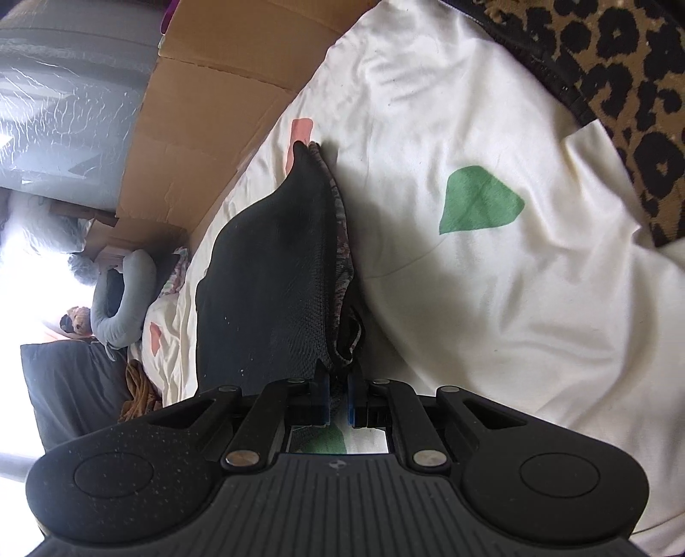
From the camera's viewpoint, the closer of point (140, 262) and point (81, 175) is point (81, 175).
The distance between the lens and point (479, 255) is 15.7 centimeters.
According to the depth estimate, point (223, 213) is 48.9 centimeters from the camera.
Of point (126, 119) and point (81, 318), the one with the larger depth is point (81, 318).
